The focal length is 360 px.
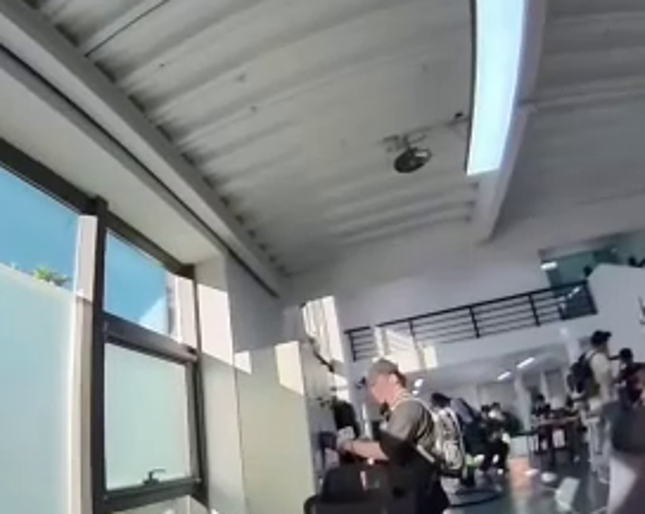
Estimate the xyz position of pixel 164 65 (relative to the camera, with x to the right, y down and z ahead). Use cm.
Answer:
(-61.5, -87.4, 144.1)

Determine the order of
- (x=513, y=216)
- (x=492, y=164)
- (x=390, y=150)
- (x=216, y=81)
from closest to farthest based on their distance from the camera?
(x=216, y=81)
(x=492, y=164)
(x=390, y=150)
(x=513, y=216)

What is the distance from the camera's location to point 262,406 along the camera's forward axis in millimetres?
1891

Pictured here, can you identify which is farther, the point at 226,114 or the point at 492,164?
the point at 492,164

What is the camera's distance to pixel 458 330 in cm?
648.0

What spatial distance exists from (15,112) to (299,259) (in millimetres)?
2470

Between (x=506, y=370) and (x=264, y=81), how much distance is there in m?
6.116

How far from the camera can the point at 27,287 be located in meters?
1.081

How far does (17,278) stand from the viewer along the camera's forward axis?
1047 millimetres

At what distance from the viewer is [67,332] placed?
1218 millimetres

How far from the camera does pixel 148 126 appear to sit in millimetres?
1611

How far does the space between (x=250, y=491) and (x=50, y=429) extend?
1173 millimetres

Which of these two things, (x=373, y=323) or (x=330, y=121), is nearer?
(x=330, y=121)

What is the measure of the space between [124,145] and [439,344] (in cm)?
608.1

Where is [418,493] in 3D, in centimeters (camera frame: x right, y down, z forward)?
(49.7, 100.8, 143.5)

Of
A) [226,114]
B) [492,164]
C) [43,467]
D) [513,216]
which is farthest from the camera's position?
[513,216]

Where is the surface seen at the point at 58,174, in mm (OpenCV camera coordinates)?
(-1167, -458, 1382)

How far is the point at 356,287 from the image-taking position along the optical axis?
10.816 feet

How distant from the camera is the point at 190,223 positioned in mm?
2011

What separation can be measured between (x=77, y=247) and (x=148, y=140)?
0.619 m

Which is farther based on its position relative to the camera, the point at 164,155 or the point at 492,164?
the point at 492,164

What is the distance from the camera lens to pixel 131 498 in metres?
1.171

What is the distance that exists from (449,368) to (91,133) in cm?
634.2
